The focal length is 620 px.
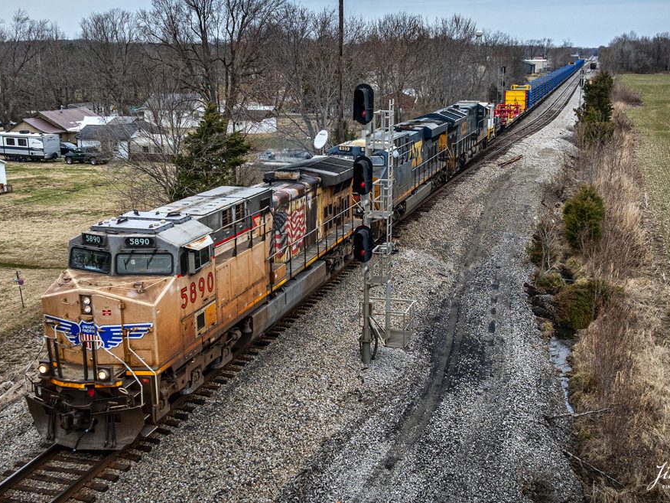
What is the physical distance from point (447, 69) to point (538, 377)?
4501 cm

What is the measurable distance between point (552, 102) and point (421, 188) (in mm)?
49455

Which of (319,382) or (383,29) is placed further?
(383,29)

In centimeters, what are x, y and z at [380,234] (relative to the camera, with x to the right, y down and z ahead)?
(154, -57, 2131)

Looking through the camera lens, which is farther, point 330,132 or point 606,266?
point 330,132

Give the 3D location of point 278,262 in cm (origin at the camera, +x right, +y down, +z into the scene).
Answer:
(-140, 28, 1531)

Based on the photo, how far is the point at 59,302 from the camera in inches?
397

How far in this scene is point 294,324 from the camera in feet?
51.0

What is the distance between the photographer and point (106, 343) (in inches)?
393

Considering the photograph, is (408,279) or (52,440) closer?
(52,440)

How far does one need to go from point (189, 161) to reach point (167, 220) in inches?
454

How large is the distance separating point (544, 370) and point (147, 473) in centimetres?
880

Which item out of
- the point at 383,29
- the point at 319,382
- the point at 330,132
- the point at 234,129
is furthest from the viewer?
the point at 383,29

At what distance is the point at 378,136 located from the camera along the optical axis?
2392 cm

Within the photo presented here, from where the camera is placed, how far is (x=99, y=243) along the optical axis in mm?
10394

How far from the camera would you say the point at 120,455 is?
10119mm

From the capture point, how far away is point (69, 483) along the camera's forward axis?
924cm

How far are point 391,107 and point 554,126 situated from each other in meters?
38.7

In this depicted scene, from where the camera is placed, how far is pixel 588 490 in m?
9.85

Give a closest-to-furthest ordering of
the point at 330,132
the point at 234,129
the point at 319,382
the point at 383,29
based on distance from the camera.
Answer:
the point at 319,382
the point at 234,129
the point at 330,132
the point at 383,29

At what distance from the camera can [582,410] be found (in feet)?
40.0

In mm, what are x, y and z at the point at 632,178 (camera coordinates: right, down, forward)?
(15482, -3789, 33108)

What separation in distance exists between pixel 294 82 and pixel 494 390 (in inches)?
1040
